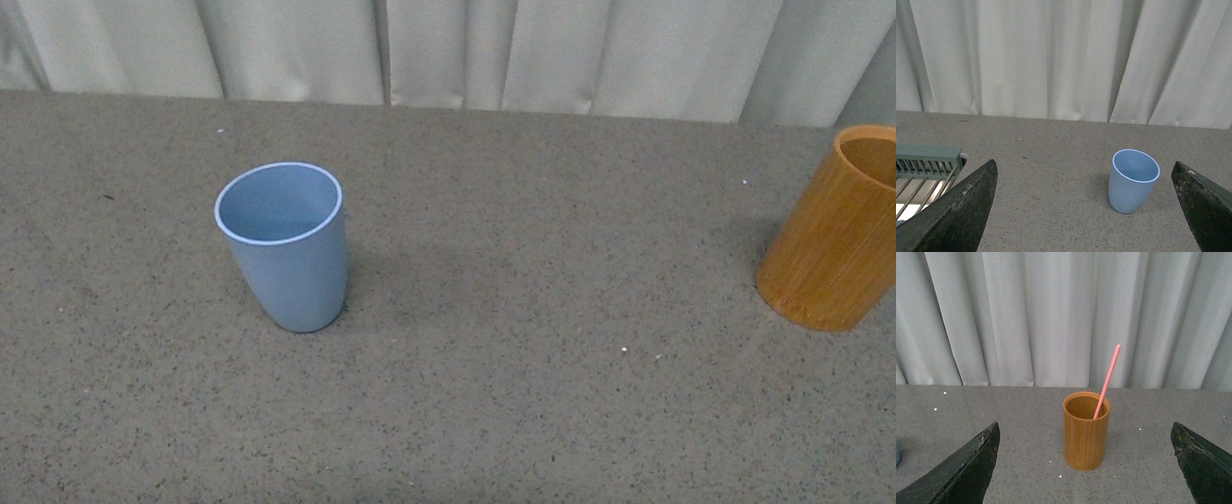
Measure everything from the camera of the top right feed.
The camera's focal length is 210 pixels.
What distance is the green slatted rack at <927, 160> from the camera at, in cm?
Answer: 49.0 centimeters
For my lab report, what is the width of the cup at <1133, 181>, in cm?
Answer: 7.5 centimeters
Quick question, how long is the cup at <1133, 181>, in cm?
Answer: 11.7 centimeters
